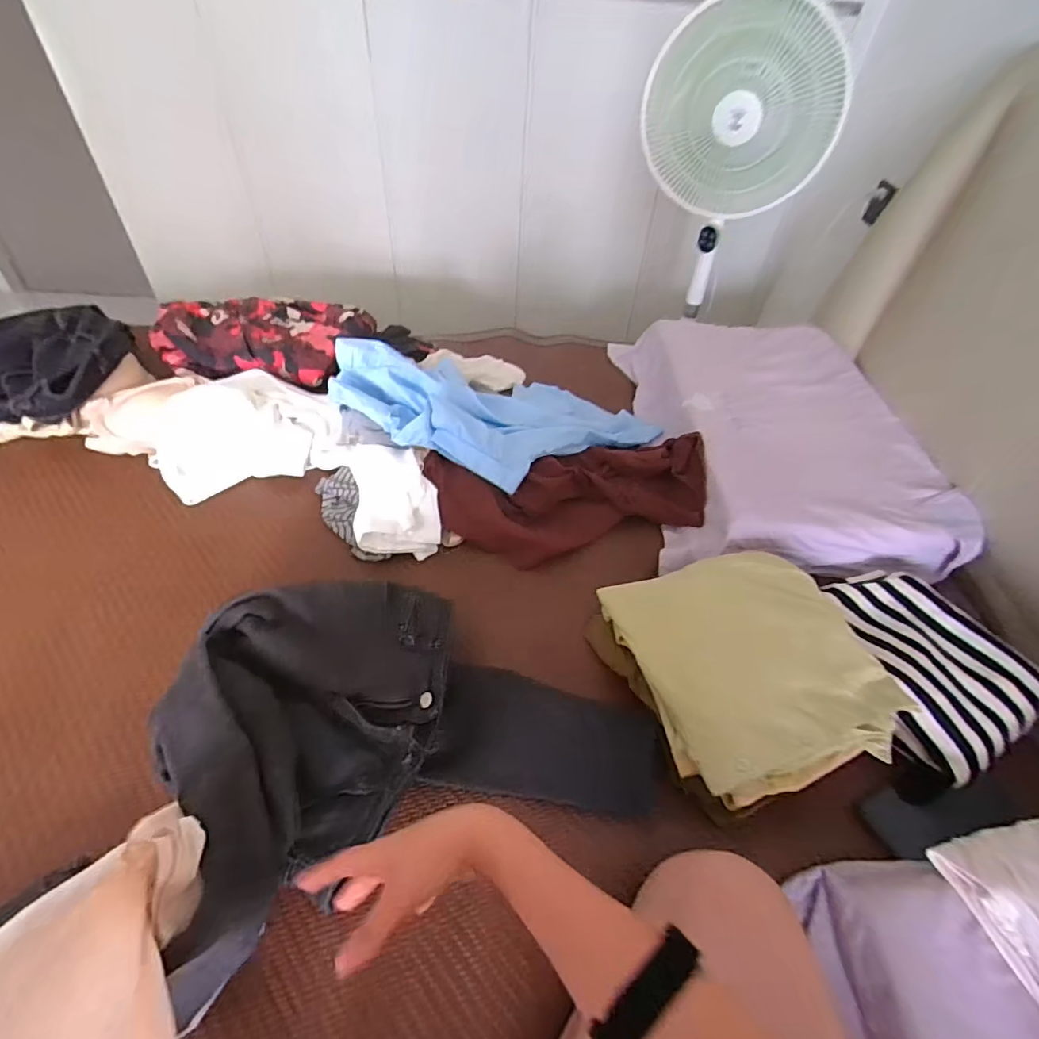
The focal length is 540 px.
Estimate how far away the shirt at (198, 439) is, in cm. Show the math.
Edges: (99, 451), (325, 396)
True size: about 38.8 cm
Size in pixels = sqrt((325 - 99)^2 + (451 - 396)^2) = 233 px
Distance = focal length * true size / size in pixels = 540 * 38.8 / 233 = 89.9 cm
